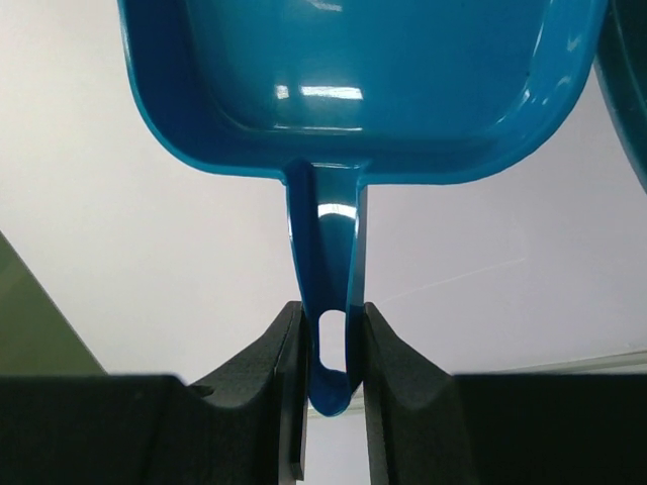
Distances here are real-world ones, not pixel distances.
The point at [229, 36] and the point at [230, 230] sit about 465 millimeters from each other.
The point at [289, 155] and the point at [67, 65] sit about 474 millimeters from each other.
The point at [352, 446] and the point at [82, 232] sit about 508 millimeters from each other.
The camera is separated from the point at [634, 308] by 590 millimeters.
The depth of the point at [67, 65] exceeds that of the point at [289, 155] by 355 millimeters.
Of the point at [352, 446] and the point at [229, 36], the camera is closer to the point at [229, 36].
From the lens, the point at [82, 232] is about 606 millimeters away.
